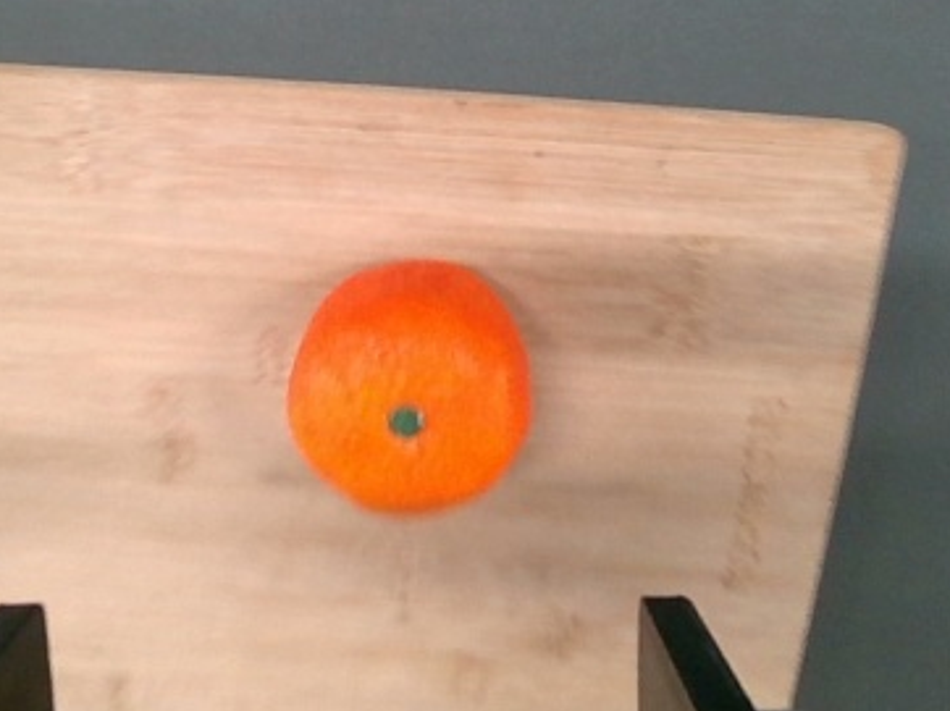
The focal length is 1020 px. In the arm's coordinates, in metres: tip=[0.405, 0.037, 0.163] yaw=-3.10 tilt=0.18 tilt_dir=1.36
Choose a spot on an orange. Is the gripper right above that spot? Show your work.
Orange: pixel (413, 376)
Spot straight below the gripper: (387, 433)
Error right in the image ≈ 0.008 m
Error up in the image ≈ 0.015 m
Image right, in the arm's axes = (cos(yaw), sin(yaw)) = (cos(-3.10), sin(-3.10)) = (-0.999, -0.042)
Image up, in the arm's axes = (-sin(yaw), cos(yaw)) = (0.042, -0.999)
Move = error right · image right + error up · image up = 0.008 · (-0.999, -0.042) + 0.015 · (0.042, -0.999) = (-0.007, -0.015) m
Goal = tip + move = (0.405, 0.037) + (-0.007, -0.015) = (0.398, 0.022) m
Length of the move = √((-0.007)² + (-0.015)²) = 0.017 m
Lined up (within 0.02 m)? 0.017 < 0.02, so yes
